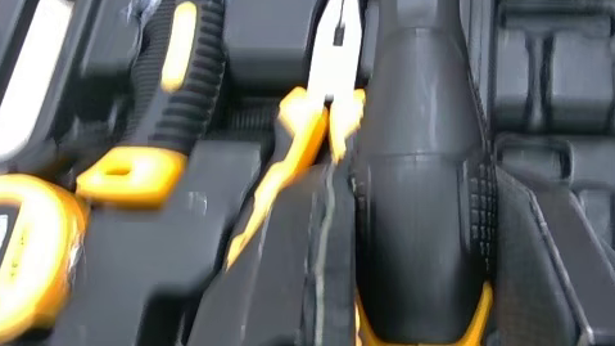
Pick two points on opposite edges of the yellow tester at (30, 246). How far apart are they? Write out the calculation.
Physical size ~ 4.8 cm
Opposite edges: (30, 176), (30, 328)
Apparent size = 328 - 176 = 152 px
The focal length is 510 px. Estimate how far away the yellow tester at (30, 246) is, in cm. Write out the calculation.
Distance from the camera = focal length * physical size / apparent size = 510 * 4.8 / 152 = 16.1 cm
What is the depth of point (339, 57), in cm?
16.5
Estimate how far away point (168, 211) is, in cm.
15.3
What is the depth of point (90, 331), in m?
0.15
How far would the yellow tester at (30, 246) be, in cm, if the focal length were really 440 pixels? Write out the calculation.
Distance from the camera = focal length * physical size / apparent size = 440 * 4.8 / 152 = 13.9 cm
